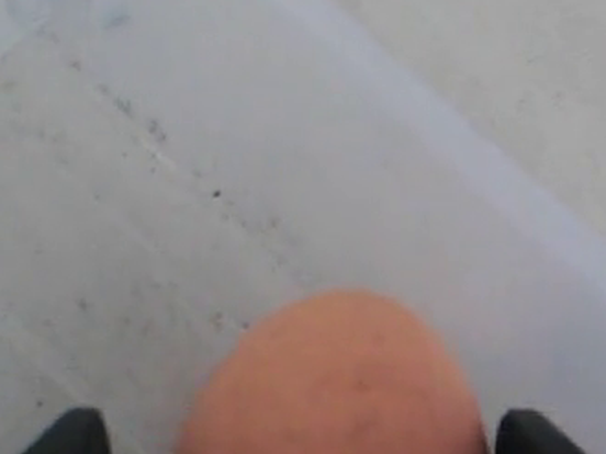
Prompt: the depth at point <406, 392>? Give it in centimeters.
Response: 10.9 centimeters

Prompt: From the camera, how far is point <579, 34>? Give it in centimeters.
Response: 19.0 centimeters

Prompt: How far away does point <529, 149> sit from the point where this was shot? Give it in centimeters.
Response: 17.8 centimeters

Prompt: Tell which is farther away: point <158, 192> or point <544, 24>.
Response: point <544, 24>

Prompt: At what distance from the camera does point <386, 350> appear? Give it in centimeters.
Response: 11.4 centimeters

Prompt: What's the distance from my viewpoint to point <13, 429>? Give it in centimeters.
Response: 14.1 centimeters

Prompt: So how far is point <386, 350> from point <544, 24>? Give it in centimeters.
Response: 10.2 centimeters

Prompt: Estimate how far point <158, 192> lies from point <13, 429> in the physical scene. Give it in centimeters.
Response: 4.5 centimeters

